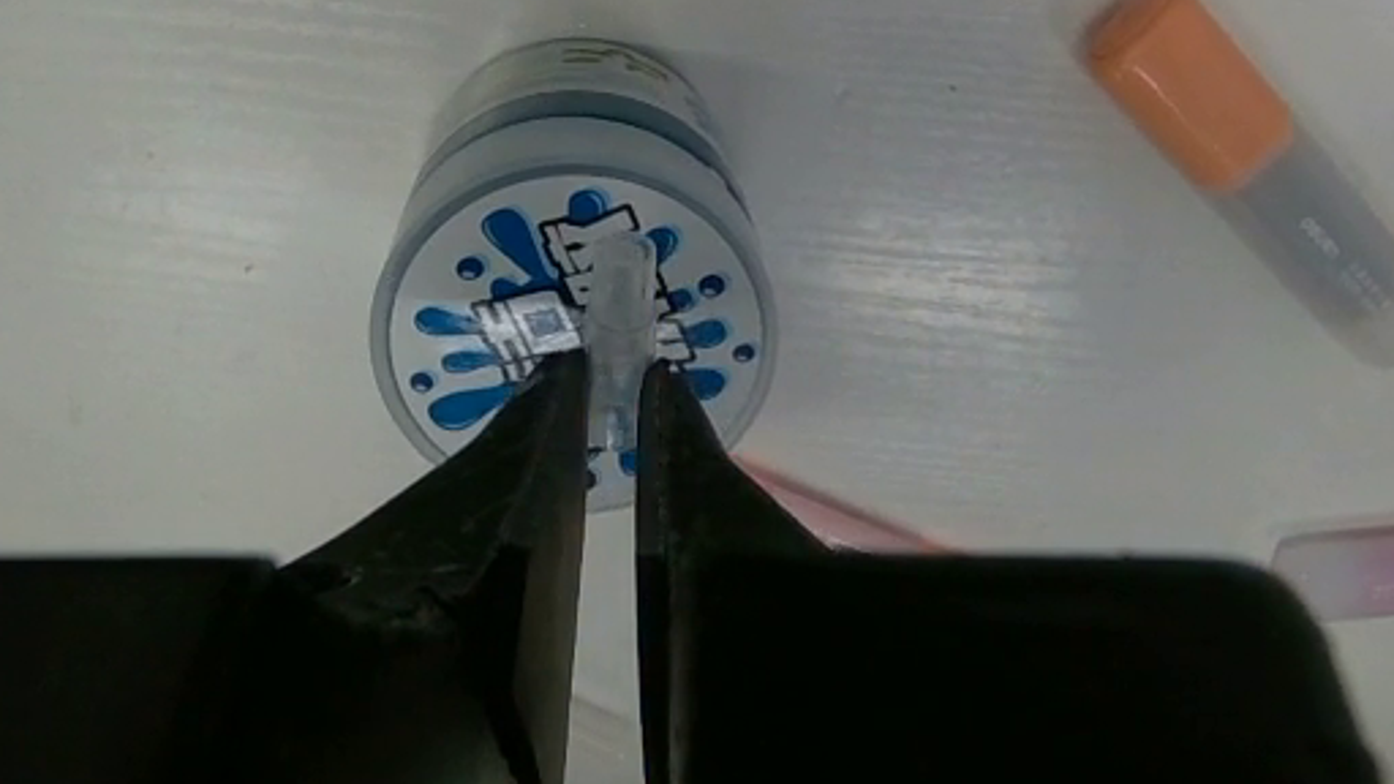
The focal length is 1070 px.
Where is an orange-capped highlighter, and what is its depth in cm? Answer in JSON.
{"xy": [1161, 53], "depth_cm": 20.7}
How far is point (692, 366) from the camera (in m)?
0.17
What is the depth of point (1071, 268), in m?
0.24
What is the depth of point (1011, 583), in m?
0.03
